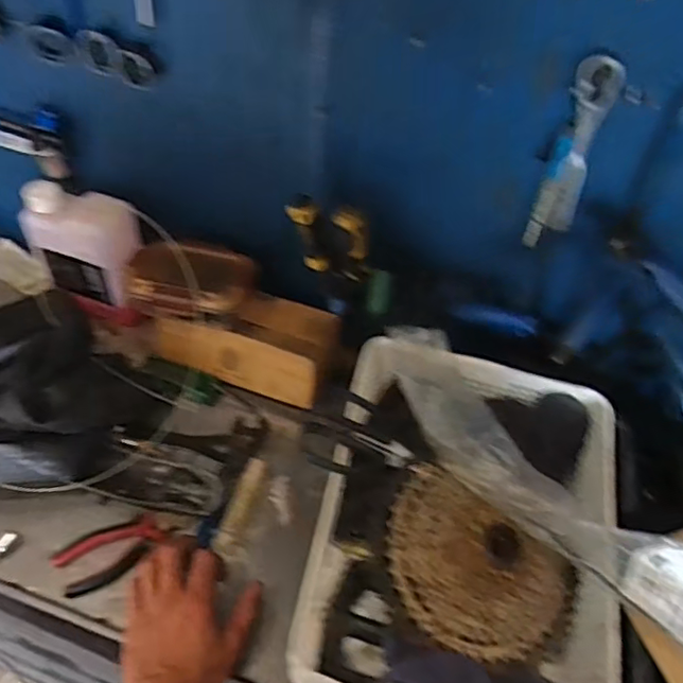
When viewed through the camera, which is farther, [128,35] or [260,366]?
[260,366]

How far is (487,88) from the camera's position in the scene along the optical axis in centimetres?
53.9

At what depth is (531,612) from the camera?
52.3 cm

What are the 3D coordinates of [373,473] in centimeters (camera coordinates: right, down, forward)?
(2.9, 11.8, 55.7)

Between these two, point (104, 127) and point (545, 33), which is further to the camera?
point (104, 127)

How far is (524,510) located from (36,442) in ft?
1.65

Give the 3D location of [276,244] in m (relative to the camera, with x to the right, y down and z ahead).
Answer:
(-0.078, -0.116, 0.738)

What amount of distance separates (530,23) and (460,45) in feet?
0.19

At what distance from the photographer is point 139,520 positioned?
65.8cm

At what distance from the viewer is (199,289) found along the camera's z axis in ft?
2.29

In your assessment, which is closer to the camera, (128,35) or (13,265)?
(128,35)

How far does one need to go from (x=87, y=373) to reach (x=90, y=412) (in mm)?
47

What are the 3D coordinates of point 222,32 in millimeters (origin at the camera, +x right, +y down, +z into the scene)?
(-115, -297, 592)

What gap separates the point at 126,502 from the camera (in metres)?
0.67

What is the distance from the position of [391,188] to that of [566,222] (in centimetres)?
17.8

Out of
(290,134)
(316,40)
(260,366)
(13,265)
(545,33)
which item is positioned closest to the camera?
(545,33)

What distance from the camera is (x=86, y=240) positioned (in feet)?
2.45

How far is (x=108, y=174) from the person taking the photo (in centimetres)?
73.7

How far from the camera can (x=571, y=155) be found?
1.846 feet

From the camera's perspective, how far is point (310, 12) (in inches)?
21.32

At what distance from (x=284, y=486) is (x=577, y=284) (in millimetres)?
385

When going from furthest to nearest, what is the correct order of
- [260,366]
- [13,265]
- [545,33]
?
1. [13,265]
2. [260,366]
3. [545,33]

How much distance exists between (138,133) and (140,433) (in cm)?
34.9
